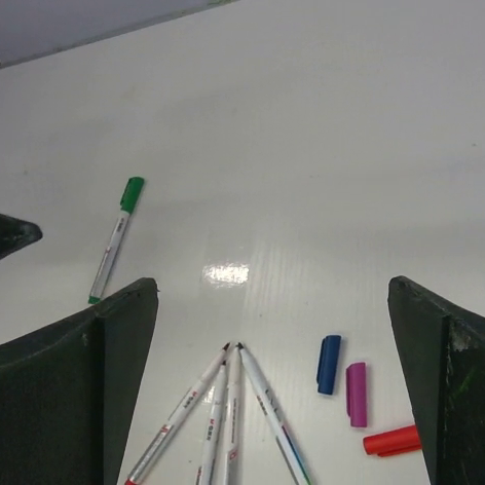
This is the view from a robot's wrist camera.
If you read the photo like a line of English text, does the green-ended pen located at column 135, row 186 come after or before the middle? before
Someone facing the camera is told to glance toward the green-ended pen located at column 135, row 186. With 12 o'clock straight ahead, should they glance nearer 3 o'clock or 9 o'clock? 3 o'clock
